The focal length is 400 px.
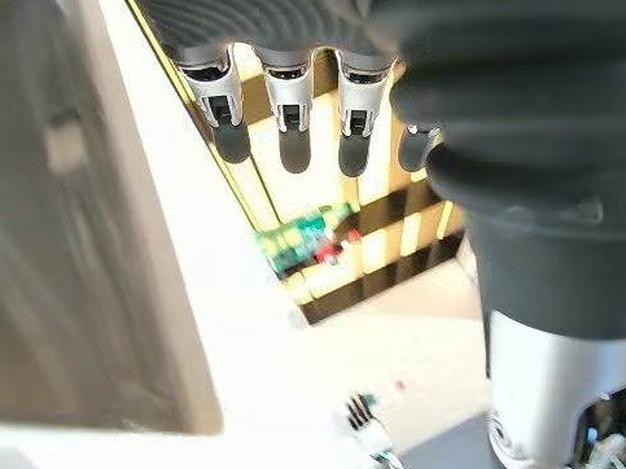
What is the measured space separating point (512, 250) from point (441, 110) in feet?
0.091

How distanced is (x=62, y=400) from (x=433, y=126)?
19.0 cm

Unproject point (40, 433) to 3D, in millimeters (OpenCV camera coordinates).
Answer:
(-50, 37, 74)

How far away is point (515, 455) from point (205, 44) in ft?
0.438

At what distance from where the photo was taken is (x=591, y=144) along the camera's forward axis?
0.055 meters

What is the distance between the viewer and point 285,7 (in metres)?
0.072

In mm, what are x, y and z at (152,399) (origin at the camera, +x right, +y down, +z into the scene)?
(-67, 70, 170)

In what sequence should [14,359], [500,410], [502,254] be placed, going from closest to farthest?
[502,254] → [500,410] → [14,359]

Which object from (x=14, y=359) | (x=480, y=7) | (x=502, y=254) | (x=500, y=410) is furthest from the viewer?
(x=14, y=359)

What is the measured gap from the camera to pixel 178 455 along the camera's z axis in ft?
0.408

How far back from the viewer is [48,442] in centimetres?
7.5

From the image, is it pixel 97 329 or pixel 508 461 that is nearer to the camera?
pixel 508 461

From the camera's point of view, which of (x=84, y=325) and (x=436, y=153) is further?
(x=84, y=325)

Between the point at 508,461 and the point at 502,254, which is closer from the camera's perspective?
the point at 502,254

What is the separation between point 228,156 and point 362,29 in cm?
9.7

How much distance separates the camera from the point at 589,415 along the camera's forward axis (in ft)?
0.295

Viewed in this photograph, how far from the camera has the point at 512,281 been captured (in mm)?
76

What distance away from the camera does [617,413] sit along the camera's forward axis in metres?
0.091

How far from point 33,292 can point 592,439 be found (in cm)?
23.3

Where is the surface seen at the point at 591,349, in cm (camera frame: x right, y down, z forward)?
(5.2, 2.2, 7.6)

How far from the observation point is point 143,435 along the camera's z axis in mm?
111

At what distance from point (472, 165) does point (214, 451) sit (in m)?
0.147

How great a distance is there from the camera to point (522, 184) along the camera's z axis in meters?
0.062
